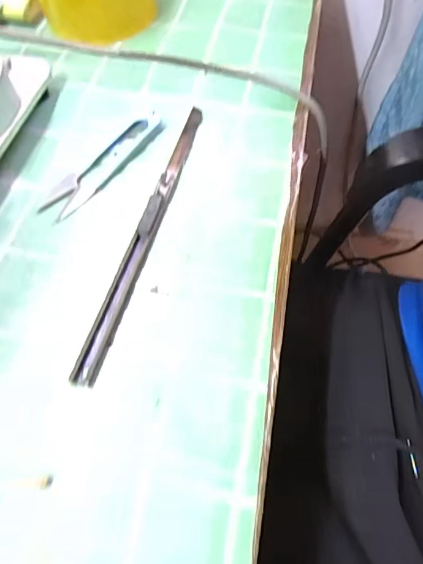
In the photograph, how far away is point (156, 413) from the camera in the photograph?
177 millimetres

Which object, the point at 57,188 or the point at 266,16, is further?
the point at 266,16

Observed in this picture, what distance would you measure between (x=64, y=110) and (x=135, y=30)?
0.109m

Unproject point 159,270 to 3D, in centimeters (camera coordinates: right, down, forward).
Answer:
(-2.9, -0.7, 21.4)

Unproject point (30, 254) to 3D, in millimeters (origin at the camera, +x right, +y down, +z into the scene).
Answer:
(-104, -16, 221)

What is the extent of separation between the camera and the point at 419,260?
2.742 ft

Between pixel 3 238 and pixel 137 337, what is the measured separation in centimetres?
10.4

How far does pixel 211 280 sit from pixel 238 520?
0.369ft

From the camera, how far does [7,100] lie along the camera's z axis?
0.247 m

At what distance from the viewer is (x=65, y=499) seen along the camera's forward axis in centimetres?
16.2

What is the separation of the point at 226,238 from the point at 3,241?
0.130 metres

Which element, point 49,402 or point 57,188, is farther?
point 57,188

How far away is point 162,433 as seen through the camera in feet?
0.564

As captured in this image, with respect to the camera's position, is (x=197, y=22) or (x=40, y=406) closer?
(x=40, y=406)

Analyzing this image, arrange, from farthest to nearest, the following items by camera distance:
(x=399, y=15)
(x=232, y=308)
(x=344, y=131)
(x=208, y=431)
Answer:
(x=344, y=131), (x=399, y=15), (x=232, y=308), (x=208, y=431)

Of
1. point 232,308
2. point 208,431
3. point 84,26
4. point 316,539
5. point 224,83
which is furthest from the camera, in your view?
point 84,26

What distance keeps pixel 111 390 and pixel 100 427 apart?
0.017 metres

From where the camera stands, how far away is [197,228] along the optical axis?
227mm

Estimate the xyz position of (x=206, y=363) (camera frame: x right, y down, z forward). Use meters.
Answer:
(-0.002, 0.040, 0.188)

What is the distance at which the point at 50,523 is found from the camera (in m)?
0.158

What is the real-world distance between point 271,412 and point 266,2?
34.6 centimetres

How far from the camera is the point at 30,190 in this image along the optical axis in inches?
9.64

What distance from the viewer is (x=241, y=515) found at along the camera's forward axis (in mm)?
157
